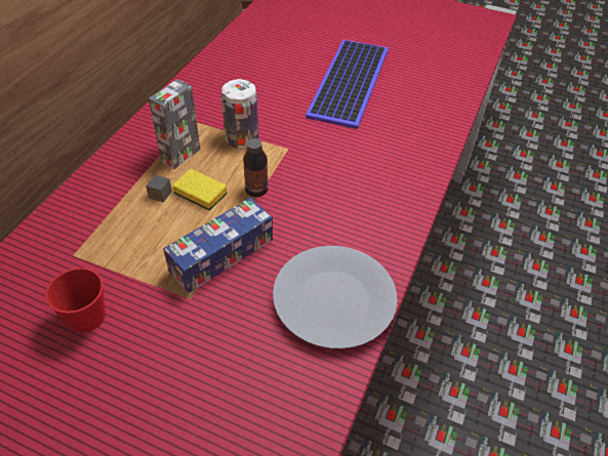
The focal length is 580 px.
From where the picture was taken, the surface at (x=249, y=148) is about 114.4cm away.
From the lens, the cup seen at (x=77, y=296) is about 102.4cm away.
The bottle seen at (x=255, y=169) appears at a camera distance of 117.0cm.
